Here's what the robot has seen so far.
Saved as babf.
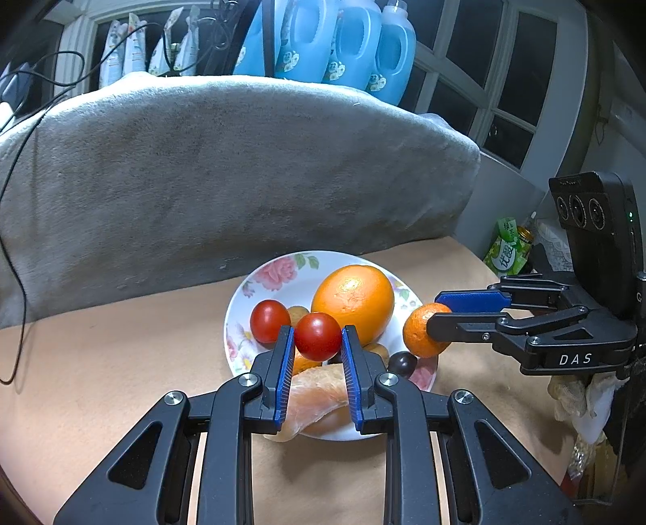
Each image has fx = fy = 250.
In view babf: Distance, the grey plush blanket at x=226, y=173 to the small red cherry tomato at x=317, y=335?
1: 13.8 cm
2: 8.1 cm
1
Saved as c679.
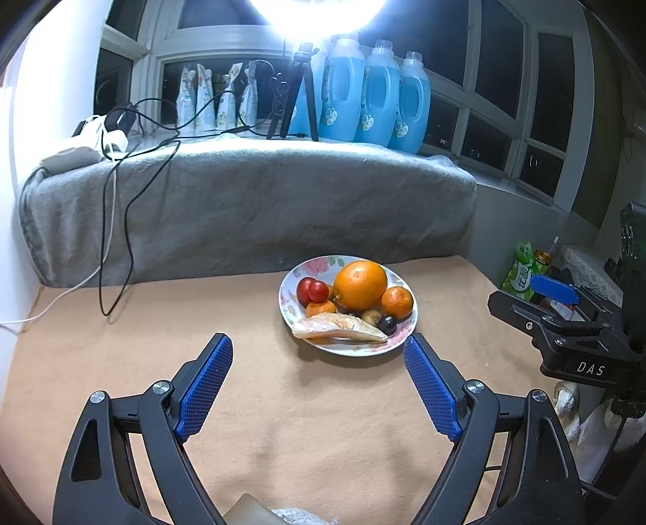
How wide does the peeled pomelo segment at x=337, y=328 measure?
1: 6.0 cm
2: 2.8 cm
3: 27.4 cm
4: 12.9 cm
2
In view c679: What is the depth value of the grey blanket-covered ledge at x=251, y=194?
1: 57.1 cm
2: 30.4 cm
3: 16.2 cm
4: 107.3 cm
2
